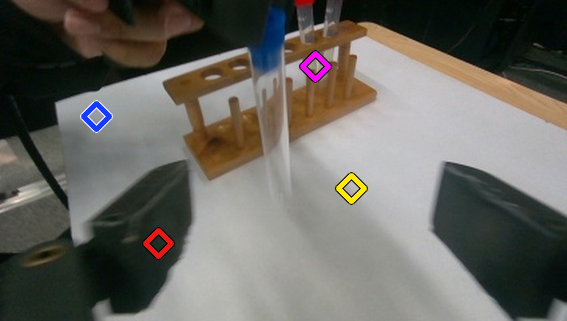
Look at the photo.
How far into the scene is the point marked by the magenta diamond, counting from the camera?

340 millimetres

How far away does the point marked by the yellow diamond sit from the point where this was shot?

284 millimetres

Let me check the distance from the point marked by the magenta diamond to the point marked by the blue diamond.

298 millimetres

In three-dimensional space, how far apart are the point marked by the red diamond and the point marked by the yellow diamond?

234 millimetres

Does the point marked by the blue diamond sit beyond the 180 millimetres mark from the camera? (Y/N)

Y

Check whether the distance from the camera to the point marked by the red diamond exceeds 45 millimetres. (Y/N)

Y

